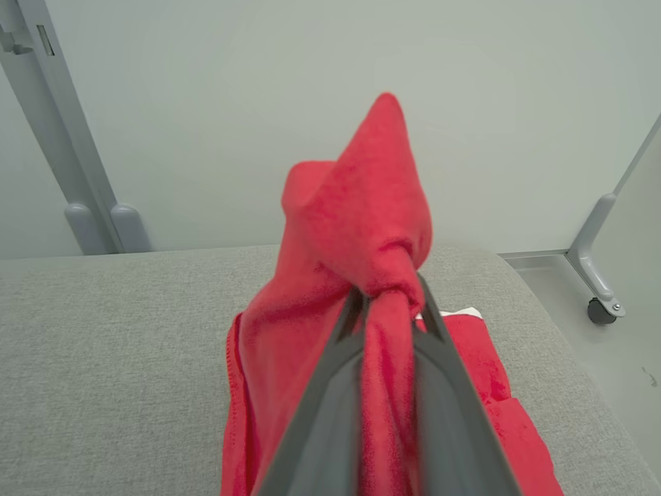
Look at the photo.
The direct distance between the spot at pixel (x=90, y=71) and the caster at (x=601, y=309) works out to 102.1cm.
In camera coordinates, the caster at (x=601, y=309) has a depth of 80.5cm.
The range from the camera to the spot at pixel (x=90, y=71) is 52.0cm.
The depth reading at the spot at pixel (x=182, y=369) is 29.7cm.
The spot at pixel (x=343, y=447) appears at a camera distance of 6.2cm.
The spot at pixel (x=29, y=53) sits 50.7cm from the camera.
